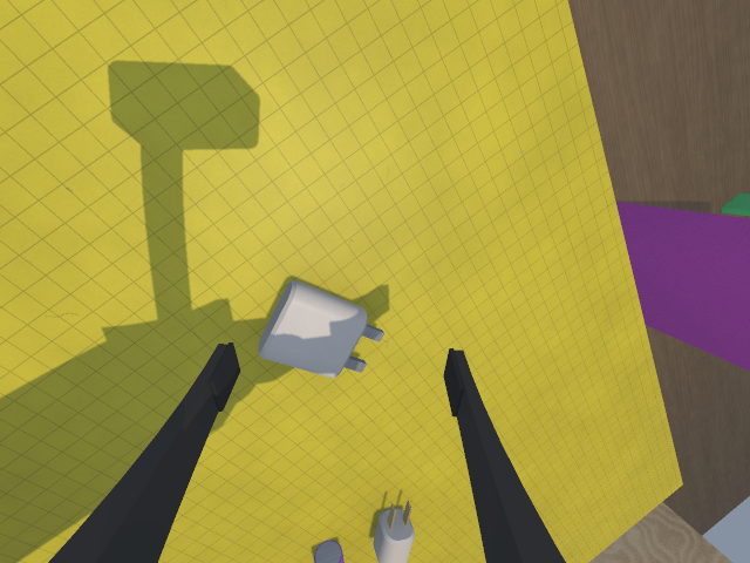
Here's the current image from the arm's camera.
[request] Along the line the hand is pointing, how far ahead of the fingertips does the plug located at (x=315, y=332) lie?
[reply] ~0.030 metres
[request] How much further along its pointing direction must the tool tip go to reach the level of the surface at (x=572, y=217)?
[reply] ~0.111 metres
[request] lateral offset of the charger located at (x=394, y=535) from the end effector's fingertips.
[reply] 0.028 metres to the right
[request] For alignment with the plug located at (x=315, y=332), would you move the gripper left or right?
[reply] left
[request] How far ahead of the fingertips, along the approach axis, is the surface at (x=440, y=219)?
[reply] ~0.083 metres
